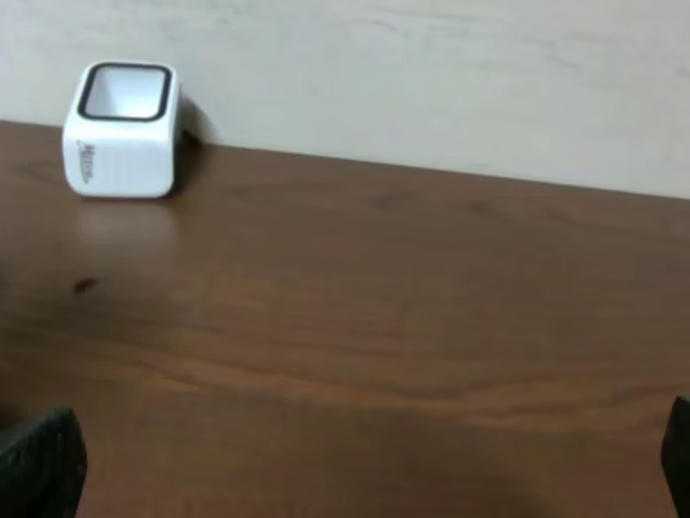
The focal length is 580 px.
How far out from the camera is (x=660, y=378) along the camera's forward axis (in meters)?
0.359

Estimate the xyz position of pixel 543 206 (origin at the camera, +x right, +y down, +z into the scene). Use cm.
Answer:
(19.2, -5.1, 54.8)

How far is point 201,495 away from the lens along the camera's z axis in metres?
0.271

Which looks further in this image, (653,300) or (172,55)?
(172,55)

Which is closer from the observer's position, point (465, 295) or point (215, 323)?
point (215, 323)

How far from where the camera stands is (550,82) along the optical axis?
1.737ft

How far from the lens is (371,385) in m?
0.336

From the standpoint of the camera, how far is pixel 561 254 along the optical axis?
477 mm

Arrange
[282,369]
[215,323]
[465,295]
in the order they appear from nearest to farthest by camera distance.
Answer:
1. [282,369]
2. [215,323]
3. [465,295]

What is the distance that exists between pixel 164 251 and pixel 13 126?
0.298m

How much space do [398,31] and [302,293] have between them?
0.272 m

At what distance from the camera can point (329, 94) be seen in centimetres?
56.0

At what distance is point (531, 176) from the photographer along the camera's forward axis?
0.582 m

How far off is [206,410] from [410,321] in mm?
145

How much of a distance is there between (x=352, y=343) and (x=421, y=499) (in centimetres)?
11.3

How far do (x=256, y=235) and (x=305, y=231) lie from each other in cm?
4.1

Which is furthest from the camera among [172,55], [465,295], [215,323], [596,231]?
[172,55]

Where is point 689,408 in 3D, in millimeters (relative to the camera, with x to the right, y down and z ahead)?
(53, 23, 87)

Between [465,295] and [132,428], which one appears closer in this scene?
[132,428]

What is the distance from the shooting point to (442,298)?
1.350ft

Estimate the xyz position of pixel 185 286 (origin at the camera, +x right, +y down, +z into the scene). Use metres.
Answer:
(-0.110, 0.019, 0.401)

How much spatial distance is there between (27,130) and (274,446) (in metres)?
0.475

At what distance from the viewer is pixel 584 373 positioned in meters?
0.359
